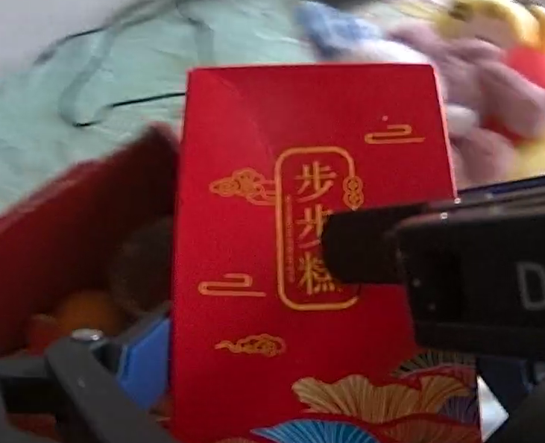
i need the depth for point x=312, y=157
About 0.142 metres.
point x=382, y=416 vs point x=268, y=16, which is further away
Point x=268, y=16.
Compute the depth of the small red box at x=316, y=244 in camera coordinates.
About 0.135 metres.
